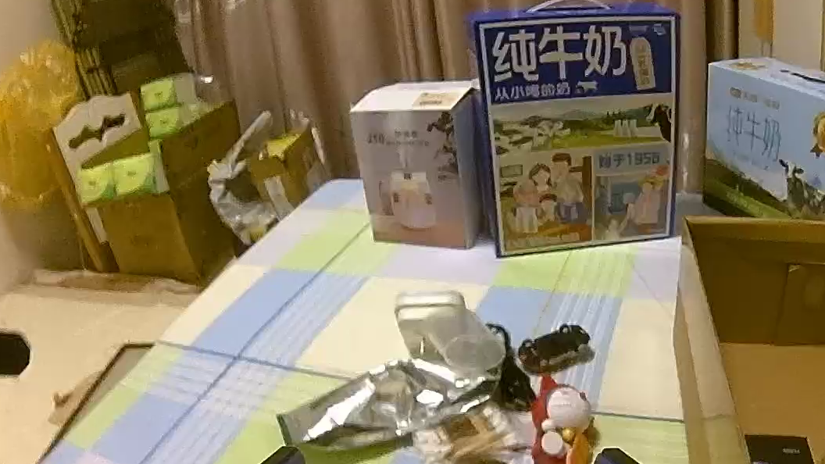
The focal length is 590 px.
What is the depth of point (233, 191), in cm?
130.8
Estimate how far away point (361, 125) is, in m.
0.662
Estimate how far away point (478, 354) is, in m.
0.464
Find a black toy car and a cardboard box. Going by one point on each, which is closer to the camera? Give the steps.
Black toy car: at (557, 350), depth ≈ 50.6 cm
Cardboard box: at (578, 85), depth ≈ 57.1 cm
Comparison: 50.6 < 57.1
Answer: black toy car
